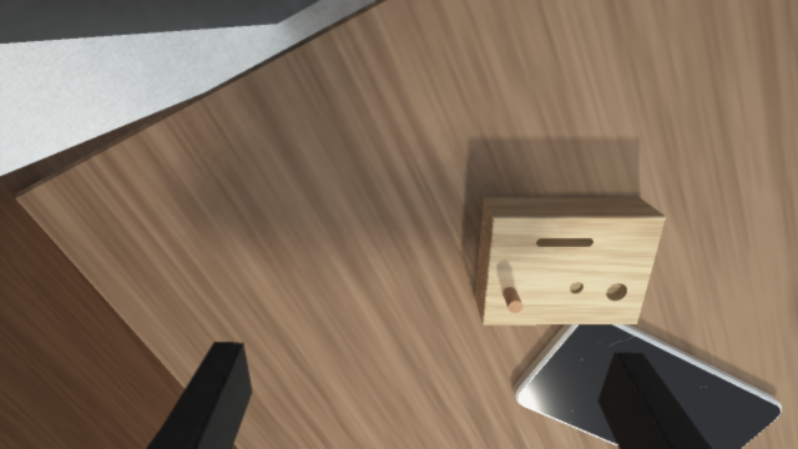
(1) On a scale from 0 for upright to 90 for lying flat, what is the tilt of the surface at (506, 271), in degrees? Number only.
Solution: 90
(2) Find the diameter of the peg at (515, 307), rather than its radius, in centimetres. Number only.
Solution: 0.7
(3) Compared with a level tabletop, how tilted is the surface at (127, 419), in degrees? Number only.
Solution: 90
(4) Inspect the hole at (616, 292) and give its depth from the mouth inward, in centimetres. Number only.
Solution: 0.7
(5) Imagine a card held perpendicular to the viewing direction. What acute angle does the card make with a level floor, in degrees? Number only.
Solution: 25
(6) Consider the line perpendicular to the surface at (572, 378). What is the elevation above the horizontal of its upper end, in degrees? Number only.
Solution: 90
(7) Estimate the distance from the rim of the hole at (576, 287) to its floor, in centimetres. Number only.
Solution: 0.3
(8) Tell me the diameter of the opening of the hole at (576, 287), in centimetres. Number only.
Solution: 0.7
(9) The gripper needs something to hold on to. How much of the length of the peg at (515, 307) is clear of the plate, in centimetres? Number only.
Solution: 1.2
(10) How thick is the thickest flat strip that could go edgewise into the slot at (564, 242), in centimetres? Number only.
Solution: 0.5
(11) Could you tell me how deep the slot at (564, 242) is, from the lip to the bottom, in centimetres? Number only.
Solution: 0.9
